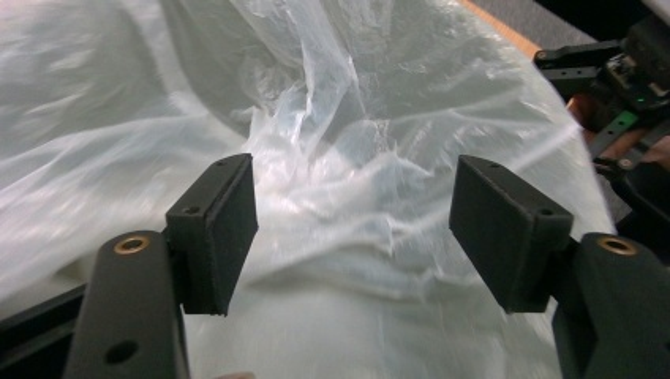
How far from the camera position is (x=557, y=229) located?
7.4 cm

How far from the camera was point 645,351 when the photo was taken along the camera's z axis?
50 millimetres

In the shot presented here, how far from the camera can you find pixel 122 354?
0.165ft

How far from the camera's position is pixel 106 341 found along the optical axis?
0.164ft

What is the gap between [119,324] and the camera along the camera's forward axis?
5.3 cm

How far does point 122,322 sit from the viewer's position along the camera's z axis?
0.174 feet

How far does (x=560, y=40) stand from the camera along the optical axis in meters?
1.29

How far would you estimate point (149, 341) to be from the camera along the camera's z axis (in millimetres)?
50
